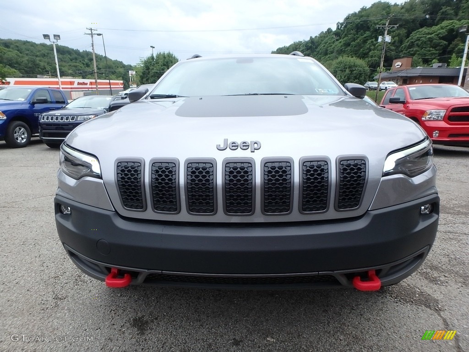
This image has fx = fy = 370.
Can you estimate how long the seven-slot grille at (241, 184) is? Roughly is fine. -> roughly 1.1 m
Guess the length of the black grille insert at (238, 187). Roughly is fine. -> roughly 0.2 m
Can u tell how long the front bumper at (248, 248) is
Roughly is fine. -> roughly 1.6 m
